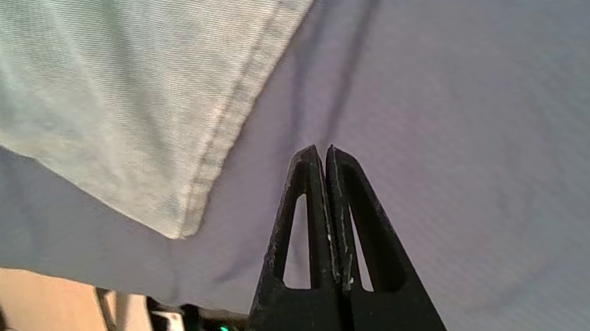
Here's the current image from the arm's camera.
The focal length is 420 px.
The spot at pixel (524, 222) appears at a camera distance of 27 cm.
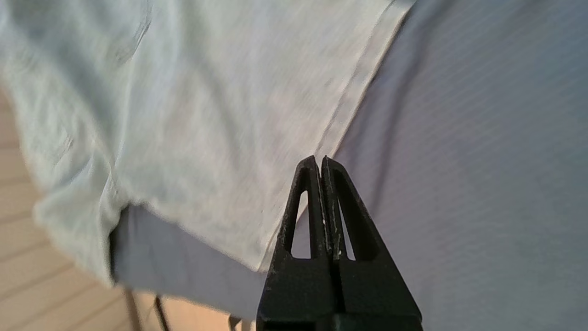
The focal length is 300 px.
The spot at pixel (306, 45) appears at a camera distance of 27 cm.
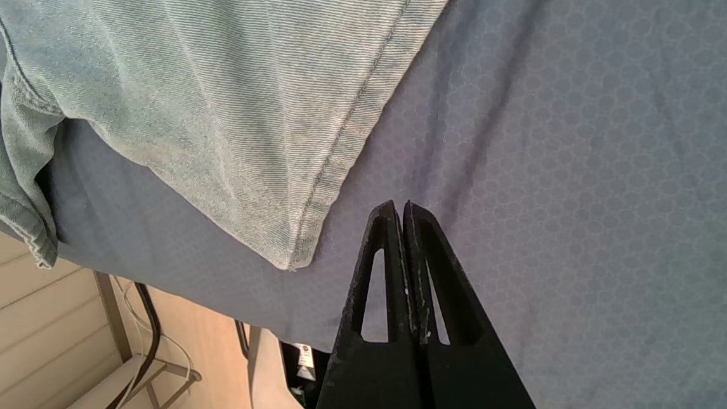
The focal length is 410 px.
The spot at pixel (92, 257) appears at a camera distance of 40 cm.
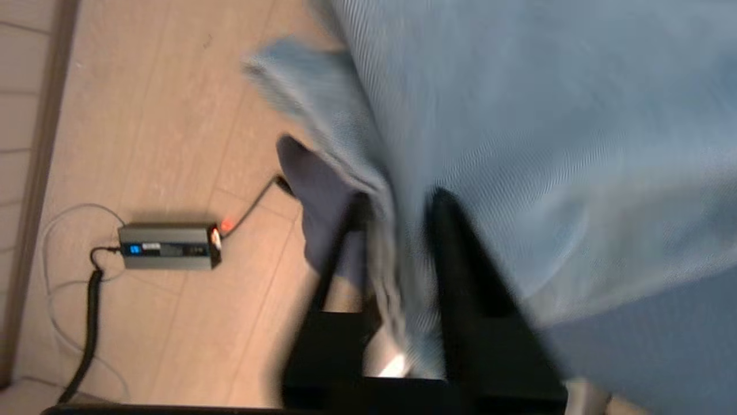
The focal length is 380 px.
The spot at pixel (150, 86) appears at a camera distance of 86 cm.
